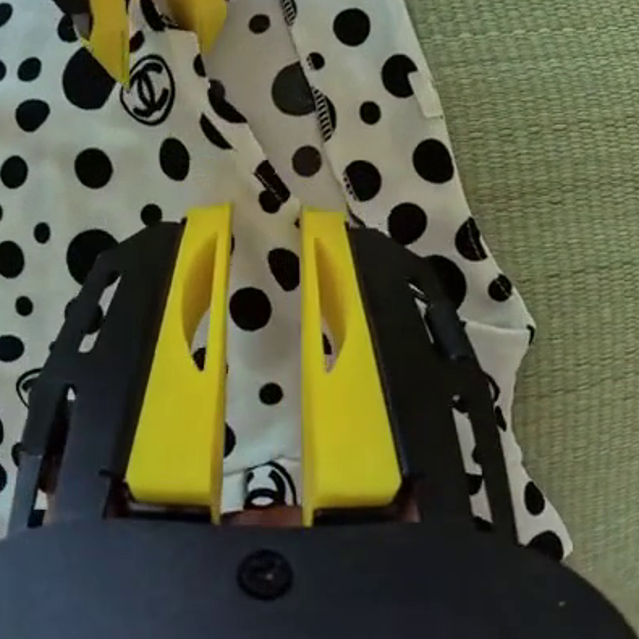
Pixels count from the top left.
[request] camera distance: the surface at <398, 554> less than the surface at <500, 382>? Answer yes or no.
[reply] Yes.
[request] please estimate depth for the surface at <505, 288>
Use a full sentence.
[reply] The range from the camera to the surface at <505, 288> is 170 millimeters.
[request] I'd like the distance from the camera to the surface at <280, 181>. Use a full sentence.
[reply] The camera is separated from the surface at <280, 181> by 168 millimeters.
